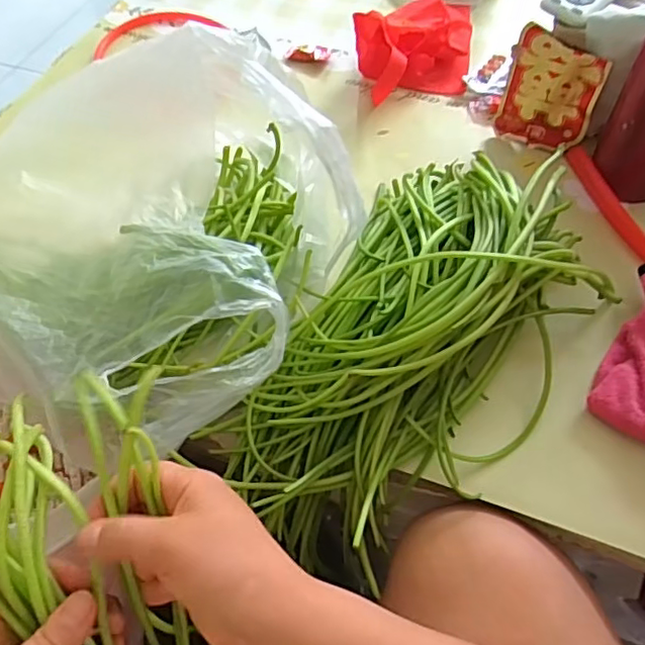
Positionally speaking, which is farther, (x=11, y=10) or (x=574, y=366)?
(x=11, y=10)

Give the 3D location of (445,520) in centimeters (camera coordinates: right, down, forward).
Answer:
(8.1, 13.1, 40.5)

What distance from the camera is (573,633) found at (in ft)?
1.21

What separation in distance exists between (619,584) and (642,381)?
24.2 cm

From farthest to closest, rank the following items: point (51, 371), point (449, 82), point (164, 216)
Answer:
point (449, 82)
point (164, 216)
point (51, 371)

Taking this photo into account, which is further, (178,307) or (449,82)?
(449,82)

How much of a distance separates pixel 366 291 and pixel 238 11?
504 mm

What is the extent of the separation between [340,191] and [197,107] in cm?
23.2

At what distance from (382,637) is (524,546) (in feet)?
0.46

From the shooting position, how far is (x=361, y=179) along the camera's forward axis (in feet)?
1.97

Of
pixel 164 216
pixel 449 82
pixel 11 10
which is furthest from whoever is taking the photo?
pixel 11 10

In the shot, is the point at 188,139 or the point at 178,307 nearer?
the point at 178,307

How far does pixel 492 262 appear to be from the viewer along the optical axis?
1.403ft

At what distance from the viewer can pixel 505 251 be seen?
428 mm

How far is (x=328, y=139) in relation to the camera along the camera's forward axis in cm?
39.1

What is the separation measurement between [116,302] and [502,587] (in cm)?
31.9

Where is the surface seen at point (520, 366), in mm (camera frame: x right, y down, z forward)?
(149, 33, 460)

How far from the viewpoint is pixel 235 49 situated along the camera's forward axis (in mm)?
381

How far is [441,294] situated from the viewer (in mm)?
429

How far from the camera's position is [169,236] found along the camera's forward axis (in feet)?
1.45

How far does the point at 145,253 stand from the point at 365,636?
0.28m

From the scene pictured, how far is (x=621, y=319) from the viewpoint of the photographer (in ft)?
1.61

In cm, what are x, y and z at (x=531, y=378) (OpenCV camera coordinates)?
(15.5, 4.2, 45.4)
